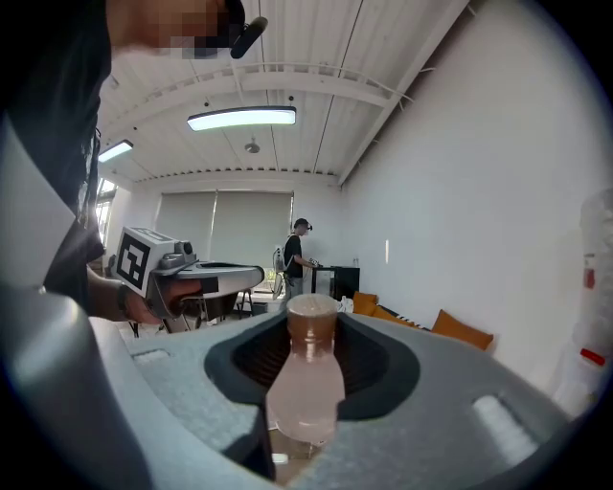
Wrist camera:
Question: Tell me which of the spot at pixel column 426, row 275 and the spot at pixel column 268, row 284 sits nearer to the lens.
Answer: spot at pixel column 426, row 275

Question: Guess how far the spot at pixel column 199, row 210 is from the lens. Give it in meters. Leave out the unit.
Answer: 2.93

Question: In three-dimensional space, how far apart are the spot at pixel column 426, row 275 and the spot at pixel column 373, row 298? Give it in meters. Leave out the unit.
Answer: 0.81

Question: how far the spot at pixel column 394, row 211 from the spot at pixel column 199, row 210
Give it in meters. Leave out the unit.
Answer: 3.92

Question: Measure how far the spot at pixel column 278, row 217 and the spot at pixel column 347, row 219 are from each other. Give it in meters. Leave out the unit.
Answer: 1.48

